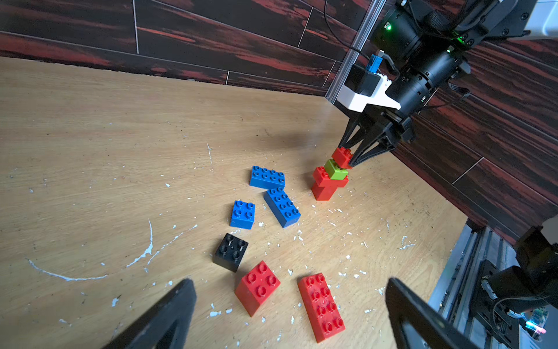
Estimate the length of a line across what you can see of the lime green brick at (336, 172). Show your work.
Real span ≈ 4.3 cm
Opposite edges: (324, 164), (344, 178)
Span in pixels = sqrt((344 - 324)^2 + (178 - 164)^2) = 24 px
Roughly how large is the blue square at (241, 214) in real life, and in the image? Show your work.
Real span ≈ 3.1 cm
Opposite edges: (232, 212), (254, 217)
Span in pixels = sqrt((254 - 232)^2 + (217 - 212)^2) = 23 px
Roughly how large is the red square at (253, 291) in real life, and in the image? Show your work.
Real span ≈ 4.7 cm
Opposite edges: (241, 302), (273, 274)
Span in pixels = sqrt((273 - 241)^2 + (302 - 274)^2) = 43 px
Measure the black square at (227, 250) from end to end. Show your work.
Real span ≈ 3.1 cm
Opposite edges: (218, 246), (242, 257)
Span in pixels = sqrt((242 - 218)^2 + (257 - 246)^2) = 26 px
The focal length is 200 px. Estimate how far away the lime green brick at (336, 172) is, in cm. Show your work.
Distance from the camera = focal length * real span / span in pixels = 200 * 4.3 / 24 = 35.8 cm
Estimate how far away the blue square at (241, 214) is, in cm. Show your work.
Distance from the camera = focal length * real span / span in pixels = 200 * 3.1 / 23 = 27.0 cm
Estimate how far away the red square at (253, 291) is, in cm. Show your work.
Distance from the camera = focal length * real span / span in pixels = 200 * 4.7 / 43 = 21.9 cm
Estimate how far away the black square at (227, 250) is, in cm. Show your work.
Distance from the camera = focal length * real span / span in pixels = 200 * 3.1 / 26 = 23.8 cm
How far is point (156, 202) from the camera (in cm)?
26.5
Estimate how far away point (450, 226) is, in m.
0.52
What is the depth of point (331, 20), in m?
0.68
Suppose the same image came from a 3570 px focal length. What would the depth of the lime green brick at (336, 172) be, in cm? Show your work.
Distance from the camera = focal length * real span / span in pixels = 3570 * 4.3 / 24 = 639.6 cm
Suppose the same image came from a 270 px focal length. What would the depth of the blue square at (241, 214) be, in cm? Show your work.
Distance from the camera = focal length * real span / span in pixels = 270 * 3.1 / 23 = 36.4 cm
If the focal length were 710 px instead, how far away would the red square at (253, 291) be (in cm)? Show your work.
Distance from the camera = focal length * real span / span in pixels = 710 * 4.7 / 43 = 77.6 cm
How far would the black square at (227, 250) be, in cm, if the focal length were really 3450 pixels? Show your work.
Distance from the camera = focal length * real span / span in pixels = 3450 * 3.1 / 26 = 411.3 cm
